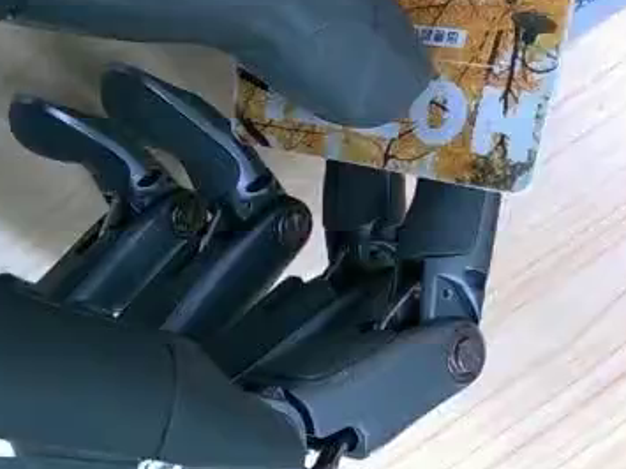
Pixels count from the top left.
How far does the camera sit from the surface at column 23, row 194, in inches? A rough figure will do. I'd estimate 7 in.
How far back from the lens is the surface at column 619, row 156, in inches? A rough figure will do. Roughly 7 in from the viewpoint.
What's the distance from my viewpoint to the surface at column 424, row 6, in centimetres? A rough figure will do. 12 cm, roughly.
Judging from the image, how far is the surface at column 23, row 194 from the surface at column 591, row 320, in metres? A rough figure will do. ~0.14 m
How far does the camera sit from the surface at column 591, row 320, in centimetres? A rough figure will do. Around 19 cm.
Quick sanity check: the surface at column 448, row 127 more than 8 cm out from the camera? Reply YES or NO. YES.
